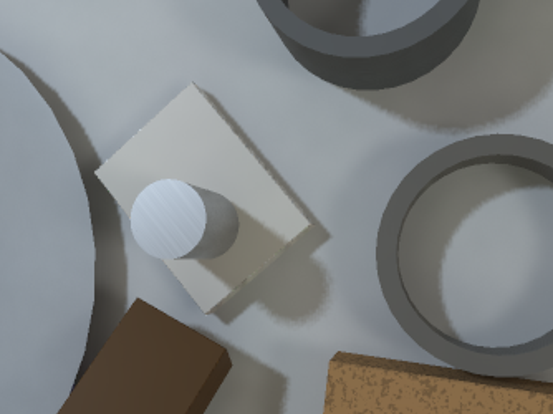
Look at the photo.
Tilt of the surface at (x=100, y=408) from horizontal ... 24 degrees
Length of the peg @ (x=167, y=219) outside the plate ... 0.04 meters
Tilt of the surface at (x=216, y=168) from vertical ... 90 degrees
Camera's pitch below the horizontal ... 77 degrees
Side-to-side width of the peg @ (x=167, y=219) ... 0.03 meters
